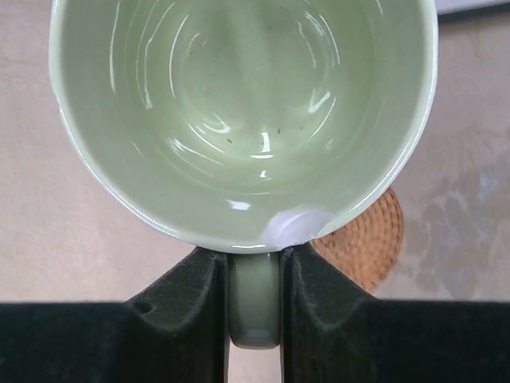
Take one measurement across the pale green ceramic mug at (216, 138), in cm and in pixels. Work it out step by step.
Actual span ≈ 8.3 cm
Endpoints: (71, 138), (418, 138)
Apparent span = 418 − 71 = 347 px
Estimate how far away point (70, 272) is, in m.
0.33
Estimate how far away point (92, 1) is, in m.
0.11
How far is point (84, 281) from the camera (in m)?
0.33
